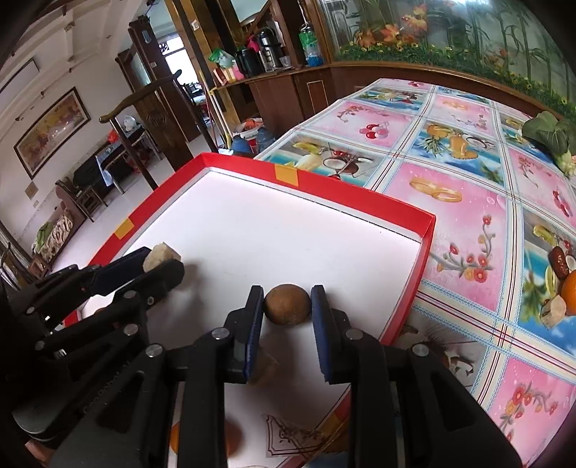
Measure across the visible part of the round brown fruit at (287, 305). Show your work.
Real size ≈ 2.2 cm
Endpoints: (287, 283), (287, 327)
Apparent size = 327 - 283 = 44 px
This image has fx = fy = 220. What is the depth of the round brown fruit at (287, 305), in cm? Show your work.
Distance from the camera = focal length × real size / apparent size = 220 × 2.2 / 44 = 11.0 cm
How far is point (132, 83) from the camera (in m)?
2.722
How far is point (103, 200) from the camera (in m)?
2.665
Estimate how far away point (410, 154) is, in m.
0.202
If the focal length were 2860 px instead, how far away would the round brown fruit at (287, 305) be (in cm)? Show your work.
Distance from the camera = focal length × real size / apparent size = 2860 × 2.2 / 44 = 143.0 cm
